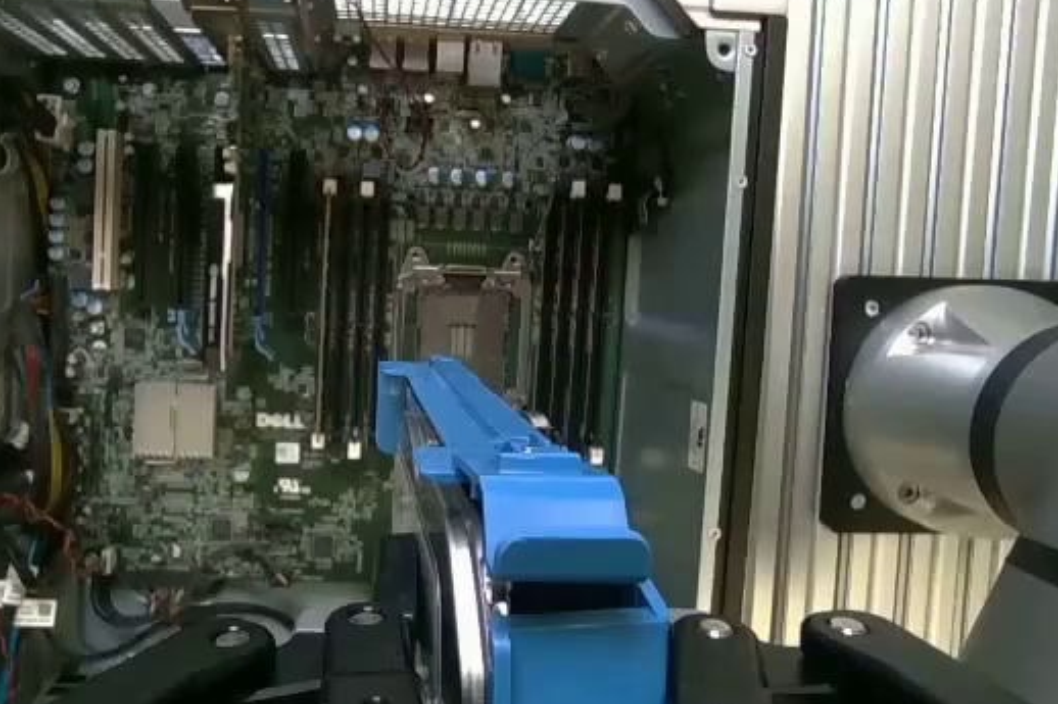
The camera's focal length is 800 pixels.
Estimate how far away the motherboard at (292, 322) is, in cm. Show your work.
Physical size ≈ 31.2 cm
Endpoints: (56, 322), (617, 322)
Size in pixels = 617 - 56 = 561 px
Depth = focal length * physical size / size in pixels = 800 * 31.2 / 561 = 44.5 cm
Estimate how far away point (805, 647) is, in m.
0.105
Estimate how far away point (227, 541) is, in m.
0.454
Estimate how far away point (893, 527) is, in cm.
49.6
